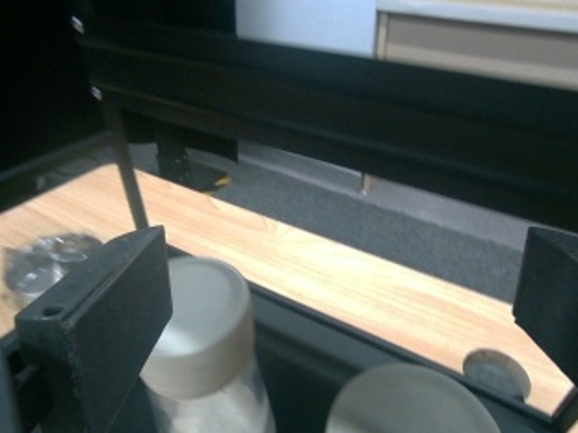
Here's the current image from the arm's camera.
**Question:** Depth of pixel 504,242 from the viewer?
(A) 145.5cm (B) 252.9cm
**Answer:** (A) 145.5cm

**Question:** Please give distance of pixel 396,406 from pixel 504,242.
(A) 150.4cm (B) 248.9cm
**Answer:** (A) 150.4cm

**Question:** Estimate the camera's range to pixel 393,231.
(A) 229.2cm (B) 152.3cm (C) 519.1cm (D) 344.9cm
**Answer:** (B) 152.3cm

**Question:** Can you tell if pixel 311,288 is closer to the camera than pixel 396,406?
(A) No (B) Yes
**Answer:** (A) No

